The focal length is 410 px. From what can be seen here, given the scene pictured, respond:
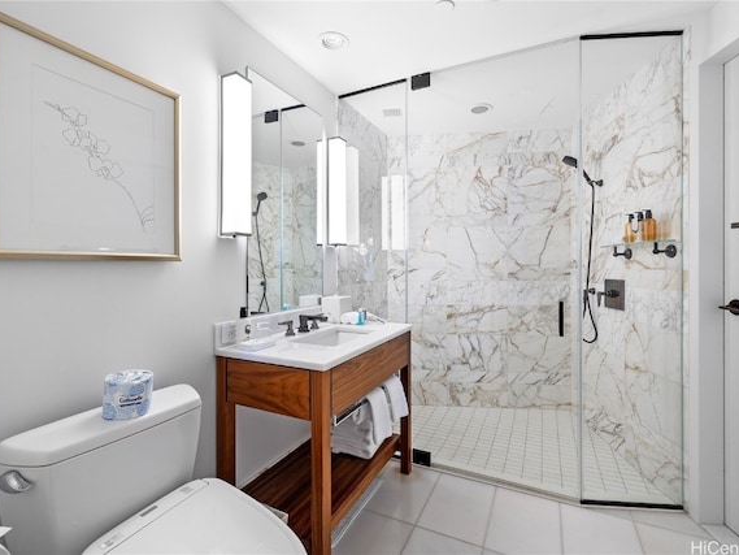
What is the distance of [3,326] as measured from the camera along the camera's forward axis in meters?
1.15

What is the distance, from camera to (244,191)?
180cm

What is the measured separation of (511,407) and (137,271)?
264 centimetres

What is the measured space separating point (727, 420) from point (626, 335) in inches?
24.8

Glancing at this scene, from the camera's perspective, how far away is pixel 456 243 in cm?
311

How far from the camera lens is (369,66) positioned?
7.40ft

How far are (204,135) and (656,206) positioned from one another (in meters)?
2.19

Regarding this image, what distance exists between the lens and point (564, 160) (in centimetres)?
276

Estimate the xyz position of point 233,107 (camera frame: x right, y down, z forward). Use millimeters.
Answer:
(-580, -727, 1759)

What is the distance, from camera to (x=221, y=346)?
176 cm

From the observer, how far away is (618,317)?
2.35 metres

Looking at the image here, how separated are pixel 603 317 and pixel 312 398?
1.91m

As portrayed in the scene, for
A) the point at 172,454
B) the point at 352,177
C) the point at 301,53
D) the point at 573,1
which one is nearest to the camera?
the point at 172,454

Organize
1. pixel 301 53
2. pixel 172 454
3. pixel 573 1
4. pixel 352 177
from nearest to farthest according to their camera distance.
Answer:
pixel 172 454 < pixel 573 1 < pixel 301 53 < pixel 352 177

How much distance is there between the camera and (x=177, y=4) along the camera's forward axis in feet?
5.20

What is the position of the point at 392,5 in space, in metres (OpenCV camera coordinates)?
(0.10, -1.17, 1.75)

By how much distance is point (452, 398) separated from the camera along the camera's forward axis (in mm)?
3139

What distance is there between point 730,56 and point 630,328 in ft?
4.42

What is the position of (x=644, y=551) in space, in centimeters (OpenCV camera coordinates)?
(112, 112, 162)

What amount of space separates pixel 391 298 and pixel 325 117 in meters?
1.37

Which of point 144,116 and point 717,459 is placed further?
point 717,459

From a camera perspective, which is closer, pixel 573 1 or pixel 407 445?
pixel 573 1

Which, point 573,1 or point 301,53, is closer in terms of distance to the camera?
point 573,1
